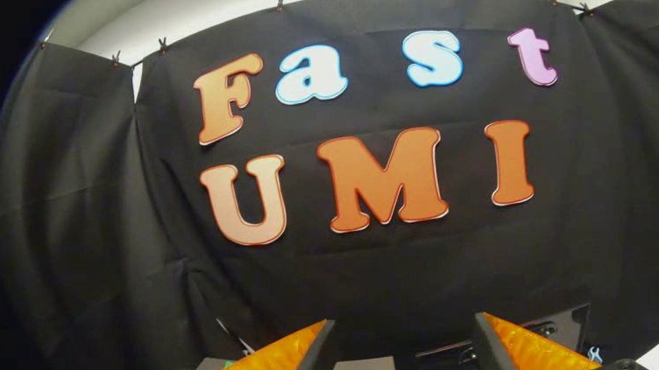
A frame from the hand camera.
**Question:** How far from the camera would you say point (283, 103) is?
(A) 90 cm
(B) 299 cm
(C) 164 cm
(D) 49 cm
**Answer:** A

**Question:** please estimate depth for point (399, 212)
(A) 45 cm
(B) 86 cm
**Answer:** B

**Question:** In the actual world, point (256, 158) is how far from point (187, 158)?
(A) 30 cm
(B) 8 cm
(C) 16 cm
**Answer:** A

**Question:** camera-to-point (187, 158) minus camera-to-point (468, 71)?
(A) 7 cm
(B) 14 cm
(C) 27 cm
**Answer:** B

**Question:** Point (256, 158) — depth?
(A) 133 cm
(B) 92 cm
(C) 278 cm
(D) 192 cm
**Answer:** B

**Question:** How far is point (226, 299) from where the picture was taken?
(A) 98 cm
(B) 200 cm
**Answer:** A

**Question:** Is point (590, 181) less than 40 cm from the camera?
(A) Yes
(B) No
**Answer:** B

